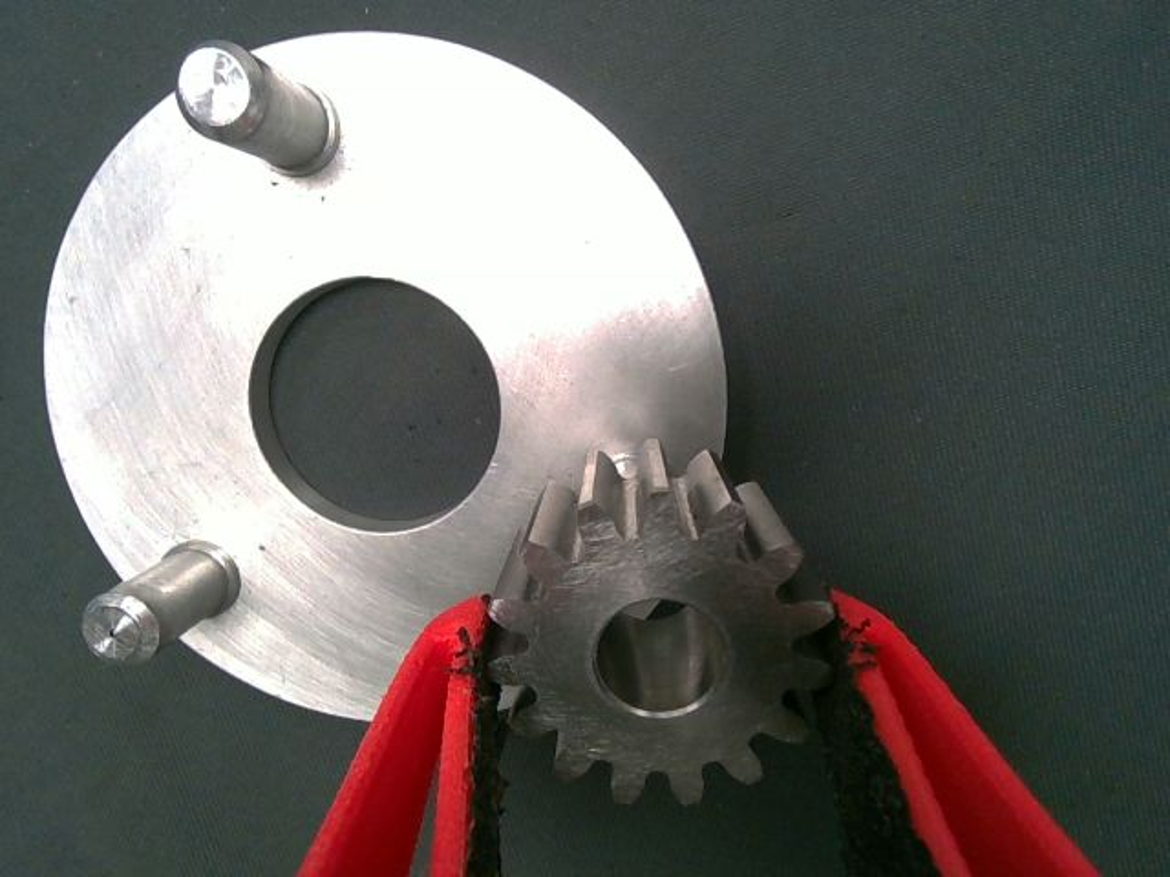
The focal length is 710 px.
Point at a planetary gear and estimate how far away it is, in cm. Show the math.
Location: (631, 733)
Opposite edges: (521, 559), (807, 693)
Size in the image = √((807 − 521)² + (693 − 559)²) = 316 px
Physical size ≈ 3.9 cm
Depth = focal length × physical size ÷ size in the image = 710 × 3.9 ÷ 316 = 8.8 cm
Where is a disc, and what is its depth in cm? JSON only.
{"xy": [185, 349], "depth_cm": 13.8}
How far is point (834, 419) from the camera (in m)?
0.141
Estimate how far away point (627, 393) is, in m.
0.135
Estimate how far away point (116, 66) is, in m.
0.134
